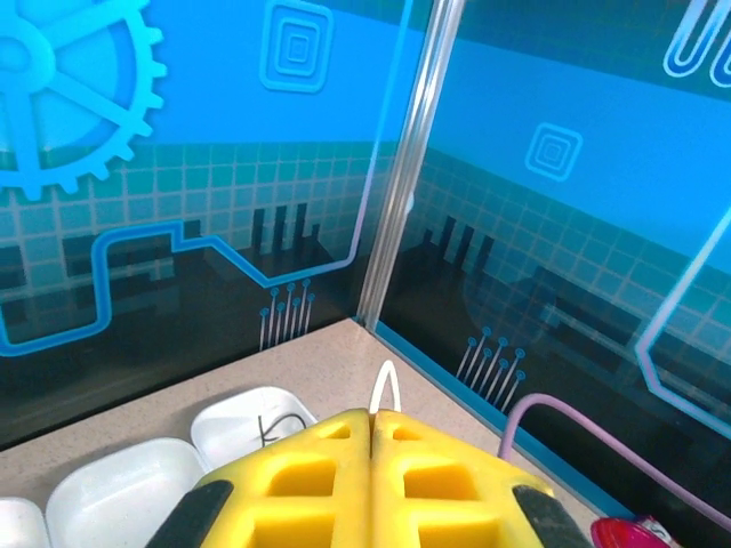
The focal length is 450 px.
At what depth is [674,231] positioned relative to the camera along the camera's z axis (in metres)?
0.60

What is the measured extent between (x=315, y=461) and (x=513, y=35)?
77.5 cm

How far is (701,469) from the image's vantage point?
2.109 feet

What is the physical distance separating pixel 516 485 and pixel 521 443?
83.8cm

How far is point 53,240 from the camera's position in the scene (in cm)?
51.4

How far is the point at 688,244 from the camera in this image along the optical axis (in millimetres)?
592

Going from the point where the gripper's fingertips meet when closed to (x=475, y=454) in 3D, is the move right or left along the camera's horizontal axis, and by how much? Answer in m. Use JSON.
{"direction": "right", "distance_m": 0.017}

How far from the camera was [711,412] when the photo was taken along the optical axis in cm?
61.8

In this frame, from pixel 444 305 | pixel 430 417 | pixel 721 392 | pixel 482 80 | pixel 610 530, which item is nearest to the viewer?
pixel 610 530

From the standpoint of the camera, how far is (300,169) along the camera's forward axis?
2.378 feet

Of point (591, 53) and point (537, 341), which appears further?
point (537, 341)

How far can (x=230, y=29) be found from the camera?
0.54 metres

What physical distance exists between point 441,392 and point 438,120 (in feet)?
1.69

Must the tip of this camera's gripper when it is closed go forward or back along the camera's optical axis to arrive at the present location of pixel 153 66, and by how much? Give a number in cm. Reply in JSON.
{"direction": "forward", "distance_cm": 40.8}

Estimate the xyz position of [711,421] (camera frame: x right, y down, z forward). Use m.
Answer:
(0.488, 0.210, 0.621)

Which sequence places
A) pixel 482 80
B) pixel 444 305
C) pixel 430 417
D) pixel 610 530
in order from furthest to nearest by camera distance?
pixel 444 305, pixel 430 417, pixel 482 80, pixel 610 530

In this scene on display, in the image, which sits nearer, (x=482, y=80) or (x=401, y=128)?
(x=482, y=80)

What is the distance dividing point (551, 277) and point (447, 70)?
0.41 meters

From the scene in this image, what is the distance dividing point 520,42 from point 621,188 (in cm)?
27.4

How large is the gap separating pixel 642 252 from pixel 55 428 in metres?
0.88

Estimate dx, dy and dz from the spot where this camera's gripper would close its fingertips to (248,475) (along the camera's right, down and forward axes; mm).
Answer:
(-18, -5, -28)

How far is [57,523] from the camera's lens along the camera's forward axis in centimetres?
48.0

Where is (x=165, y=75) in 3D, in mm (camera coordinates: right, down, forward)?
(-234, -231, 514)

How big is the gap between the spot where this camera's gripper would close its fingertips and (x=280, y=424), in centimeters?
65.7

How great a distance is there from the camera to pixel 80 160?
495mm

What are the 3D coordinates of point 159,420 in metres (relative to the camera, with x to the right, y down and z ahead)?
(-0.314, 0.225, 0.673)
